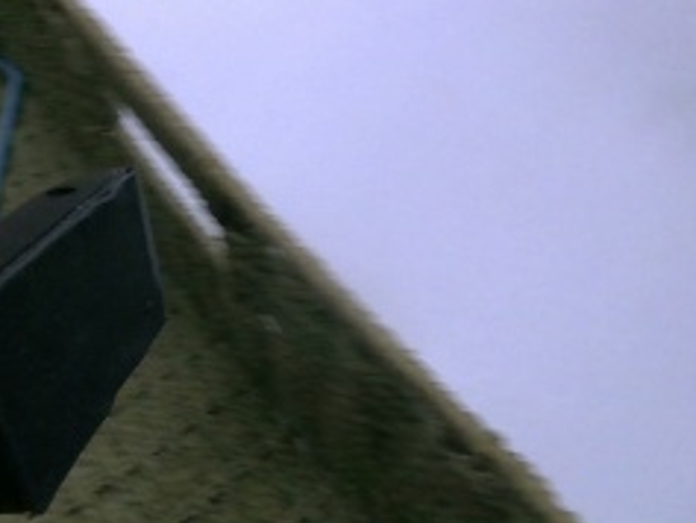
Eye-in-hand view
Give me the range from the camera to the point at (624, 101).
0.428 meters
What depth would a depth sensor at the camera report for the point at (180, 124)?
0.185 meters
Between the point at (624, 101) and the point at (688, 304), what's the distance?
0.174 meters
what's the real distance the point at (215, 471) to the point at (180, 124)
0.128 meters
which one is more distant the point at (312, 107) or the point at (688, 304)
the point at (312, 107)
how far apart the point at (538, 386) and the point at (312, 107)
0.206 meters
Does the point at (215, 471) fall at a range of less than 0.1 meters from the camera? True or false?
false
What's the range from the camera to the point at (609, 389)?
0.280 meters
